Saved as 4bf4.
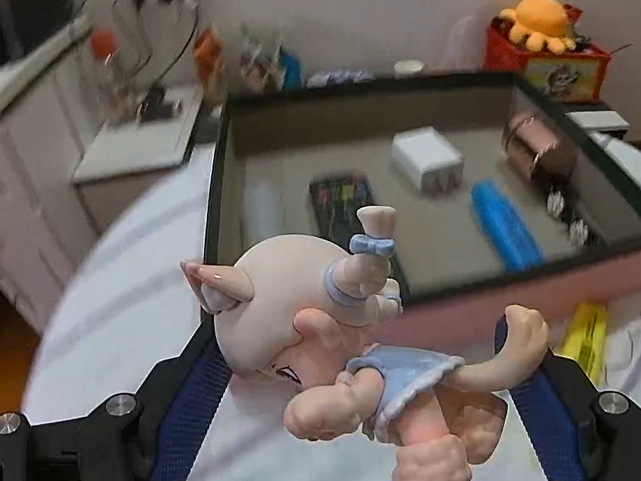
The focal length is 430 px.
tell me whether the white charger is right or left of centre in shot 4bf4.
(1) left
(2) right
2

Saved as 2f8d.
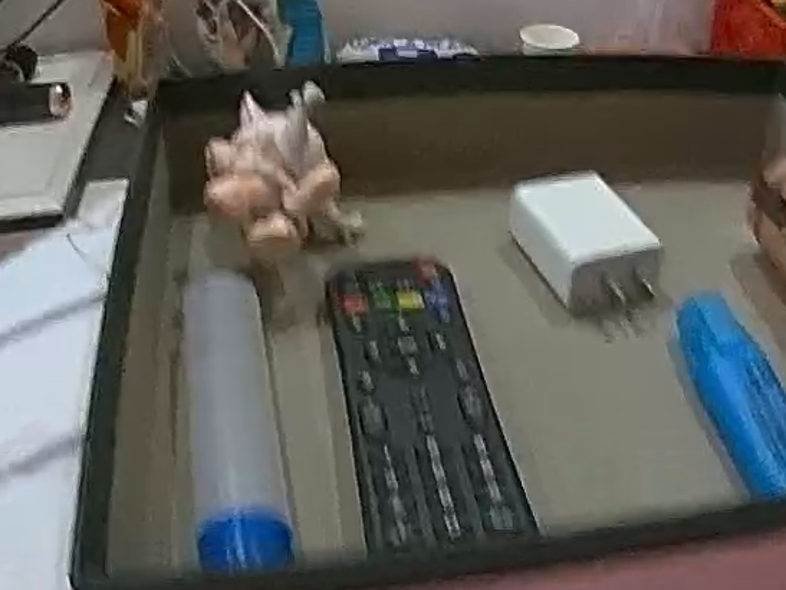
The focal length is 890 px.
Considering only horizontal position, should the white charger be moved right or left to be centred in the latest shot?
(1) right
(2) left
2

